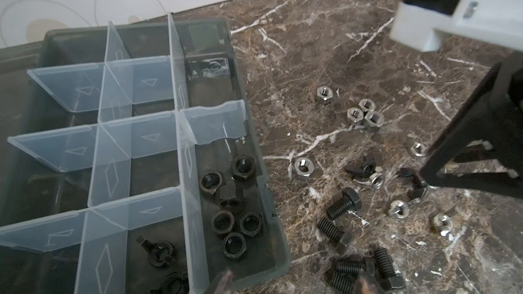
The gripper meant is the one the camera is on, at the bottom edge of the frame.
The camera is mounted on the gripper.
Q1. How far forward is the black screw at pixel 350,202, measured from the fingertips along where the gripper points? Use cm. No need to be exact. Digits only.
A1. 12

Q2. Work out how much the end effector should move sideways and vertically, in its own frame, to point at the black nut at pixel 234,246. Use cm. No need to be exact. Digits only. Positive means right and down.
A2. (-5, 7)

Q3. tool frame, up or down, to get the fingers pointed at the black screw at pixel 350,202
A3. down

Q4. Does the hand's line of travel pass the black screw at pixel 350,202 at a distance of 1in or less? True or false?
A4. False.

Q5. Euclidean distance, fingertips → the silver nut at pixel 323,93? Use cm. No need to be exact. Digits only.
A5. 26

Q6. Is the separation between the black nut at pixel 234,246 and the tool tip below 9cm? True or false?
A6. False.

